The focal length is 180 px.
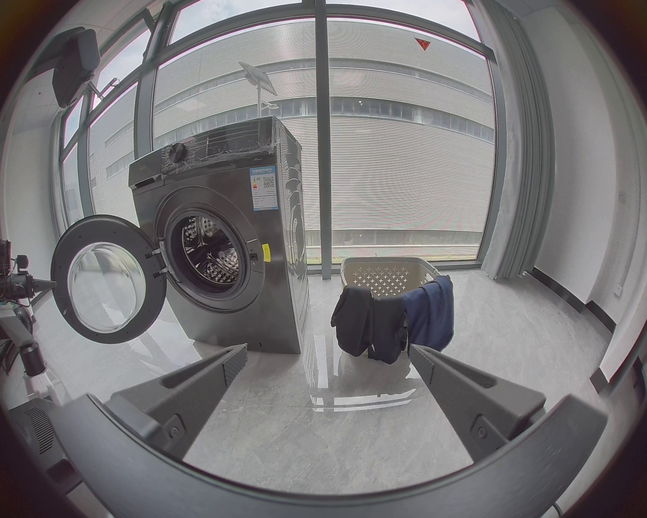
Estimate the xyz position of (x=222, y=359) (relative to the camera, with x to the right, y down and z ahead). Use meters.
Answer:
(-0.051, 0.051, 0.073)

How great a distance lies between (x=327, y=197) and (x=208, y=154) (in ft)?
2.447

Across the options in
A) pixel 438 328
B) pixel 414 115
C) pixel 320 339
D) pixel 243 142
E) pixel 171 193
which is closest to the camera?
pixel 243 142

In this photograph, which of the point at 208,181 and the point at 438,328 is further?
the point at 438,328

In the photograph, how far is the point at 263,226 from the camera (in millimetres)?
451

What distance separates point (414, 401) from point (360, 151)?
1349 millimetres

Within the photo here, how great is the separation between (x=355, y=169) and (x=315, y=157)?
279mm

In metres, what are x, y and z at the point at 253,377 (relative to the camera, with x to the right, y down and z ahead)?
(-0.280, 0.476, 0.584)

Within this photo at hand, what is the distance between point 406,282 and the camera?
2.570 ft

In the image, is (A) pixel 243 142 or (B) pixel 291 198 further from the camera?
(B) pixel 291 198

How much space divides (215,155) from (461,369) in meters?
0.555

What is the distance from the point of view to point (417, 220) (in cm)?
124.4

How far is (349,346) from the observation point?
53.7 centimetres

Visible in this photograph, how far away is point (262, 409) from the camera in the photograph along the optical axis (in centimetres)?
47.1

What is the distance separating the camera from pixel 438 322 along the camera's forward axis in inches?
19.92

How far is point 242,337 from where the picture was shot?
2.128ft

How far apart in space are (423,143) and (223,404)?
1796mm

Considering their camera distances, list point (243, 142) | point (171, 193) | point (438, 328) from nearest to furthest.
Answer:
1. point (243, 142)
2. point (171, 193)
3. point (438, 328)

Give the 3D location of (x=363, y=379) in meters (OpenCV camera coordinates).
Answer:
(0.150, 0.464, 0.577)

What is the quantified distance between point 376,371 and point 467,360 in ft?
1.420

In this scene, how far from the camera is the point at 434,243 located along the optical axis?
1.331m

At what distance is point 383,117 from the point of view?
3.068ft

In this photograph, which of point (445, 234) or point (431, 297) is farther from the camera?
point (445, 234)
